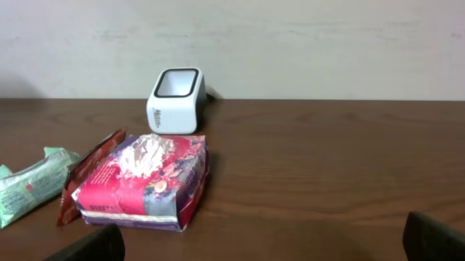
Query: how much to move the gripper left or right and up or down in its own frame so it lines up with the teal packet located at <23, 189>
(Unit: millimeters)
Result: 281 millimeters to the left, then 118 millimeters down.
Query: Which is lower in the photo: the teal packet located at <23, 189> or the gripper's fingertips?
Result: The gripper's fingertips.
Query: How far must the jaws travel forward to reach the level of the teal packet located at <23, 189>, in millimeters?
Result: 203 millimeters.
